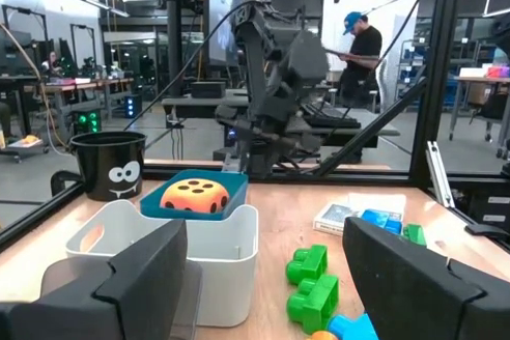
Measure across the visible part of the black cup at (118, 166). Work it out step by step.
Actual span ≈ 10.6 cm
Endpoints: (79, 166), (143, 166)
Apparent span = 143 - 79 = 64 px
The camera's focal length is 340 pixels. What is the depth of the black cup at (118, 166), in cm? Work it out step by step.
Distance from the camera = focal length × actual span / apparent span = 340 × 10.6 / 64 = 56.3 cm
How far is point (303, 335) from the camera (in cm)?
33.0
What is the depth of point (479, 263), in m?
0.45
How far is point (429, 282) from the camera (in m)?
0.07
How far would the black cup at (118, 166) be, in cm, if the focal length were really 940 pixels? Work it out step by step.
Distance from the camera = focal length × actual span / apparent span = 940 × 10.6 / 64 = 155.7 cm
